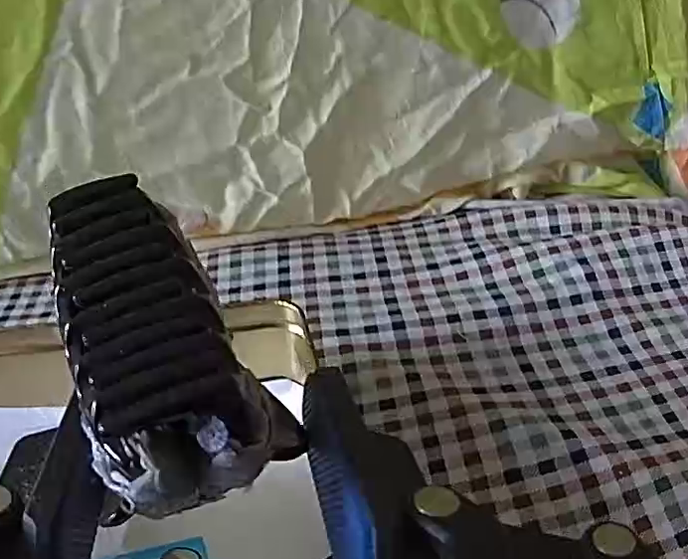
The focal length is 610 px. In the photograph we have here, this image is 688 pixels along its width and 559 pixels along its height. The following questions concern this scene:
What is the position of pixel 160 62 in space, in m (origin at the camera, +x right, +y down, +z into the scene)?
(-0.094, -0.114, 0.296)

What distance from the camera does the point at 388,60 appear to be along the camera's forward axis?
33.0cm

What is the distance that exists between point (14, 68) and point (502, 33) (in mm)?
281

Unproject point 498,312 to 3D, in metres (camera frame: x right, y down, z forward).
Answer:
(0.078, 0.017, 0.300)

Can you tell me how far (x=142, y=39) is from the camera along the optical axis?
0.29 metres

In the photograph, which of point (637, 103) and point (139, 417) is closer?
point (139, 417)

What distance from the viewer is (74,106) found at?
0.29 metres

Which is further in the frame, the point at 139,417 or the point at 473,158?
the point at 473,158

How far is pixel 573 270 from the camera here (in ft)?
1.04

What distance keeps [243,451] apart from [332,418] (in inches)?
0.83

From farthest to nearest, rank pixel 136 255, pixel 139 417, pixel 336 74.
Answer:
pixel 336 74, pixel 136 255, pixel 139 417

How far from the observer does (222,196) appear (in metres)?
0.35

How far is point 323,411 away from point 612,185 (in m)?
0.37

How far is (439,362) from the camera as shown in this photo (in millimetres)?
278

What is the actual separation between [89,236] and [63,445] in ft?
0.14

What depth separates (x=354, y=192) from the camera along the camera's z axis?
0.36 metres

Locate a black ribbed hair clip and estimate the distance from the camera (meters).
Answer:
[141,327], 0.100 meters

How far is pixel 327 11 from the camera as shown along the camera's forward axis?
30.8cm
